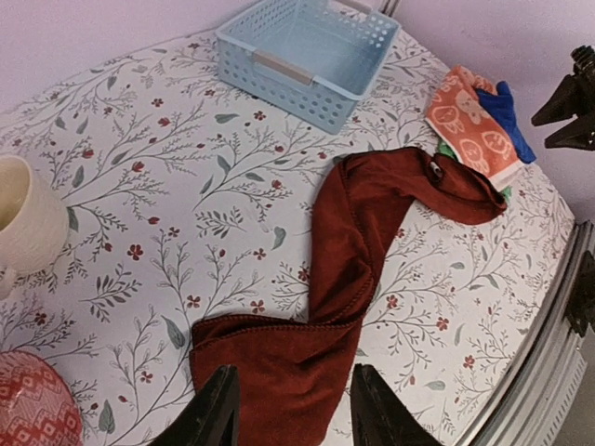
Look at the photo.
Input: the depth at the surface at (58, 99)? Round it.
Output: 14 inches.
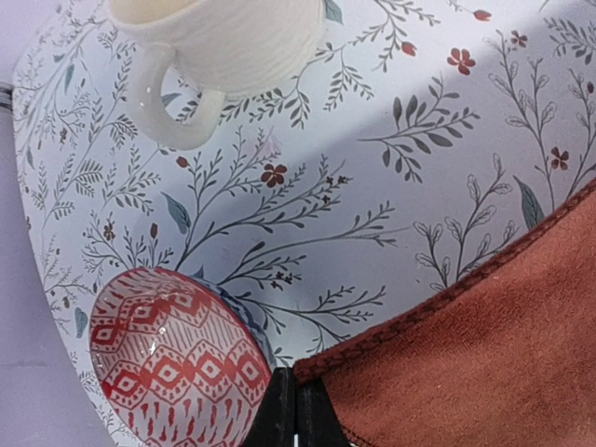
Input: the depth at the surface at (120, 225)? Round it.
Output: 8 inches.
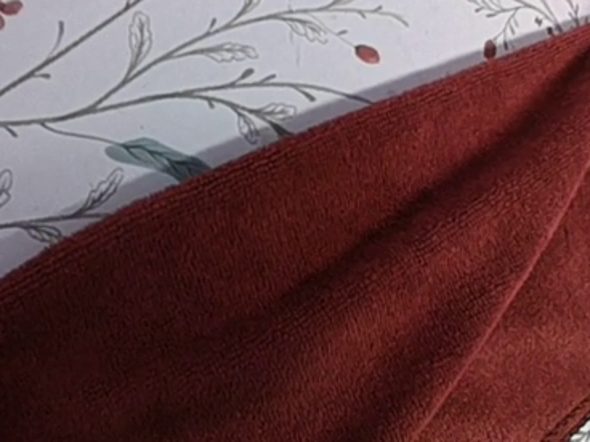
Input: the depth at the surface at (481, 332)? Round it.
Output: 6 inches.
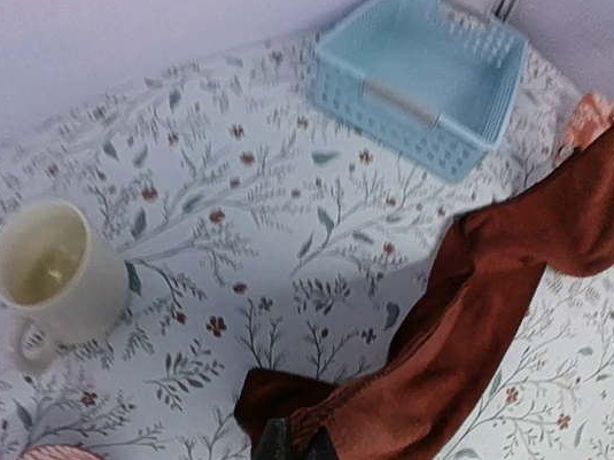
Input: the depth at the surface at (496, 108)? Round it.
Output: 17 inches.
